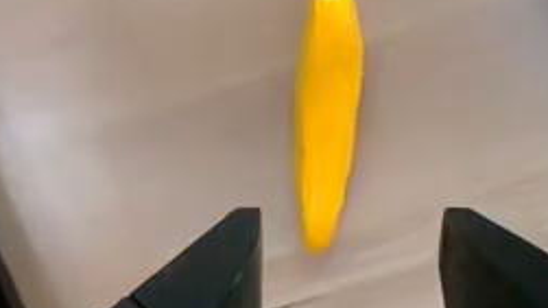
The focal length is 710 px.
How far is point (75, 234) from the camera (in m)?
0.179
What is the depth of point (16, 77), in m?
0.169
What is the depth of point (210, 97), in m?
0.173
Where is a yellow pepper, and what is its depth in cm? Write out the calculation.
Location: (330, 62)
Edge pixels: (296, 111), (356, 117)
Size in pixels = √((356 − 296)² + (117 − 111)²) = 60 px
Actual size ≈ 1.5 cm
Distance from the camera = focal length × actual size / size in pixels = 710 × 1.5 / 60 = 17.8 cm
